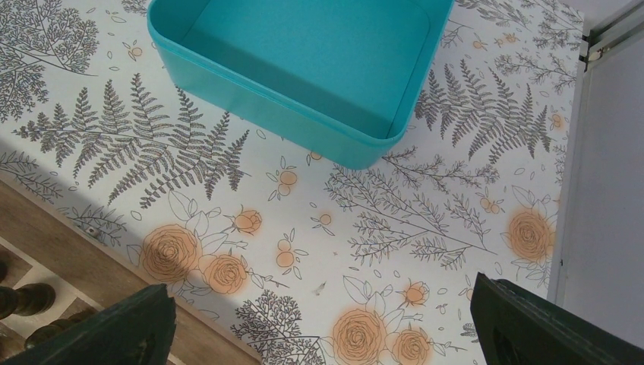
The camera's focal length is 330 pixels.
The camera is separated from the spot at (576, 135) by 14.1 inches.
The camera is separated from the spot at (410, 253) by 10.1 inches.
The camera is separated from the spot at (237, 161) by 9.8 inches.
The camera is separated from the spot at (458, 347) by 9.7 inches.
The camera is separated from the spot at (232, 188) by 9.6 inches.
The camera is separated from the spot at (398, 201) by 10.4 inches.
